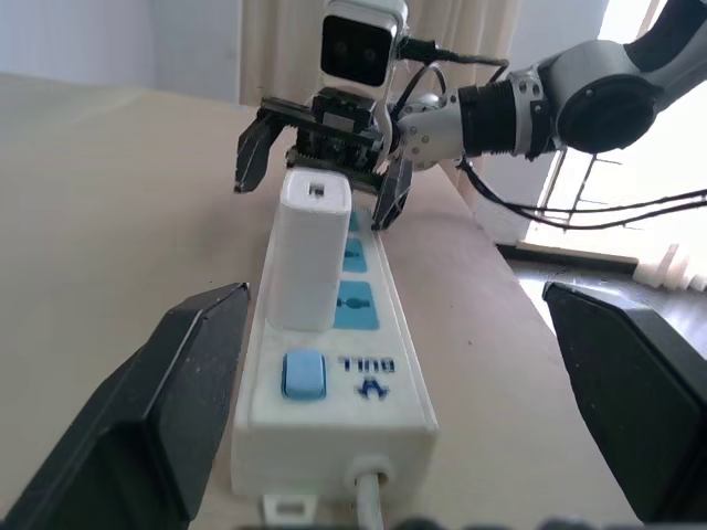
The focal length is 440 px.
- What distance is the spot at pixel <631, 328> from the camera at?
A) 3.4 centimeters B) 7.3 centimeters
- B) 7.3 centimeters
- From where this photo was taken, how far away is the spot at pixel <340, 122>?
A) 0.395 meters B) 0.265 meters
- B) 0.265 meters
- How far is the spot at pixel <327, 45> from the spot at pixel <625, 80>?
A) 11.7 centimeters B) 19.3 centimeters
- B) 19.3 centimeters
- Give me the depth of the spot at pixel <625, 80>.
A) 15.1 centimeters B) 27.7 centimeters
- B) 27.7 centimeters
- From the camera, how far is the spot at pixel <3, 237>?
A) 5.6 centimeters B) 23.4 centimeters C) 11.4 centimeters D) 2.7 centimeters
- B) 23.4 centimeters
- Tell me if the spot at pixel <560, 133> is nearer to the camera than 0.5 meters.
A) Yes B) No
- A) Yes
